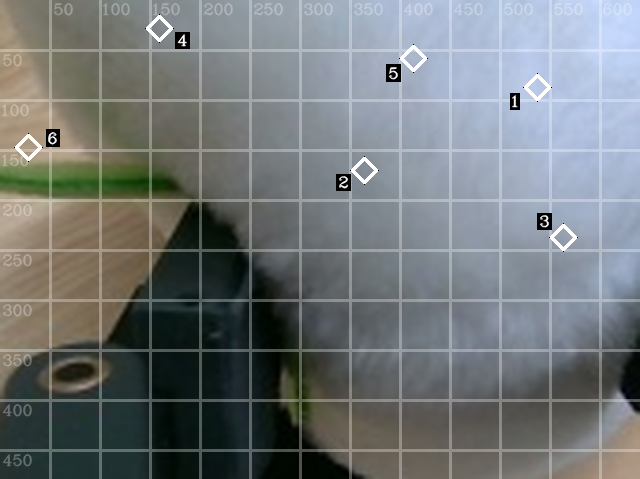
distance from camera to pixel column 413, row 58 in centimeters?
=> ~8.3 centimetres
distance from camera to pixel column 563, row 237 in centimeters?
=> ~9.1 centimetres
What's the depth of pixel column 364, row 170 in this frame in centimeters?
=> ~8.9 centimetres
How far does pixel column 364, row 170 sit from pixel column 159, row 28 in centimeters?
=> ~2.7 centimetres
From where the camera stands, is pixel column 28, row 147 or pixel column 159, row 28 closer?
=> pixel column 159, row 28
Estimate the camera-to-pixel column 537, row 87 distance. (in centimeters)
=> ~8.4 centimetres
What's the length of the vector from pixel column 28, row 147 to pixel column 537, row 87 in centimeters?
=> ~13.7 centimetres
